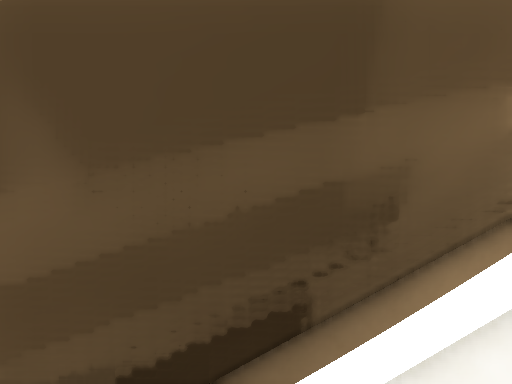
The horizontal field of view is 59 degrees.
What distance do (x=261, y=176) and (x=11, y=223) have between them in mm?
106

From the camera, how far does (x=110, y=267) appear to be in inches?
8.48

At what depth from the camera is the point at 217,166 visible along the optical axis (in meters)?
0.190

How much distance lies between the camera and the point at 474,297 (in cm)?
2.9

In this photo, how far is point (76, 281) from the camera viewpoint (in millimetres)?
211

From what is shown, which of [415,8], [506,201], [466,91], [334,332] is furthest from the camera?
[334,332]

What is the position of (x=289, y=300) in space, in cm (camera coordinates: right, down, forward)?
(3.2, 10.2, 42.8)

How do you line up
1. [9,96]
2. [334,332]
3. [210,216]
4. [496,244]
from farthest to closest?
[496,244] > [334,332] > [210,216] > [9,96]

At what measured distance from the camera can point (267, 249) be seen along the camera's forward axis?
0.964 feet

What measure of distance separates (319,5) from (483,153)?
25.6cm

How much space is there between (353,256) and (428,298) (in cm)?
25.4

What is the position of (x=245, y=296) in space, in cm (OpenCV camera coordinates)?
(-0.8, 8.1, 35.3)

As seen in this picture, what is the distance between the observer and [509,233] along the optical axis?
2.090 ft

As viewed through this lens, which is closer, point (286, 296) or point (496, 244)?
point (286, 296)

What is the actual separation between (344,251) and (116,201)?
248 mm

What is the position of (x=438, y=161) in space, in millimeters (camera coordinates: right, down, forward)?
(126, -21, 313)

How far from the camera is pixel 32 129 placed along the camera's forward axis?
0.130m

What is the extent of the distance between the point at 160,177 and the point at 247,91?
0.159 feet

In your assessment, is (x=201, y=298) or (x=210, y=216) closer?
(x=210, y=216)

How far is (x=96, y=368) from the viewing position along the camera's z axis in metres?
0.323

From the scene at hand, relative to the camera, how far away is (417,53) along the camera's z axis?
0.631 feet

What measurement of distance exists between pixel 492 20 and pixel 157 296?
0.225 m

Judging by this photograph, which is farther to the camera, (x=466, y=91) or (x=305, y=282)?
(x=305, y=282)
